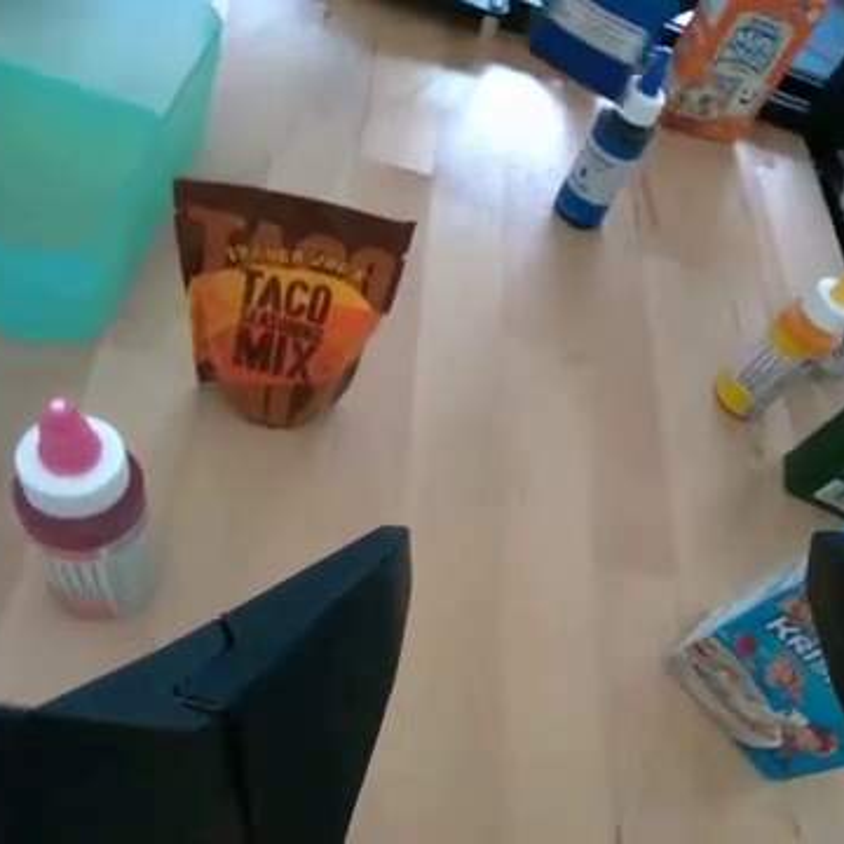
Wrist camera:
After rotating the frame by 180°, which direction from the red-capped bottle @ (x=78, y=477), right or left, would you look to find the taco mix packet @ (x=291, y=259)?
left

If the image is rotated 180 degrees, which side of the taco mix packet @ (x=291, y=259) does the red-capped bottle @ (x=78, y=477) end up on: right or left?
right

